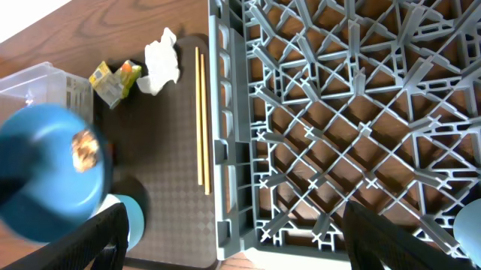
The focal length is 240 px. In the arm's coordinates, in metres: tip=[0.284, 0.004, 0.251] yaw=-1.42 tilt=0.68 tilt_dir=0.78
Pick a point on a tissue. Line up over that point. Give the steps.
Tissue: at (161, 55)
Where the gripper would land: (319, 179)
Gap right in the image ≈ -0.266 m
Gap up in the image ≈ 0.209 m
Image right, in the arm's axes = (cos(yaw), sin(yaw)) = (cos(-1.42), sin(-1.42)) = (0.150, -0.989)
Image up, in the arm's axes = (-sin(yaw), cos(yaw)) = (0.989, 0.150)
Move = gap right * image right + gap up * image up = -0.266 * (0.150, -0.989) + 0.209 * (0.989, 0.150) = (0.167, 0.294) m
Target = tip + move = (0.284, 0.004) + (0.167, 0.294) = (0.451, 0.298) m
Length of the move = sqrt(0.167^2 + 0.294^2) = 0.338 m
Lined up already (within 0.02 m)? 0.338 >= 0.02, so no
